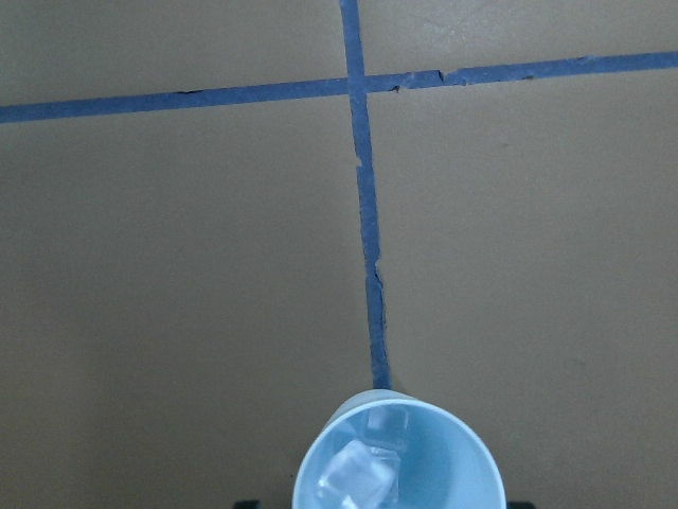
**Question:** How far does the surface at 171,198 lie from the point of view of this shot in centimetres?
**Answer:** ~27.3 cm.

**Question:** How far does the surface at 218,325 lie from the point of view of this shot in centimetres?
**Answer:** ~26.6 cm.

**Question:** How far does the surface at 284,250 lie from the point of view of this shot in centimetres?
**Answer:** ~27.0 cm.

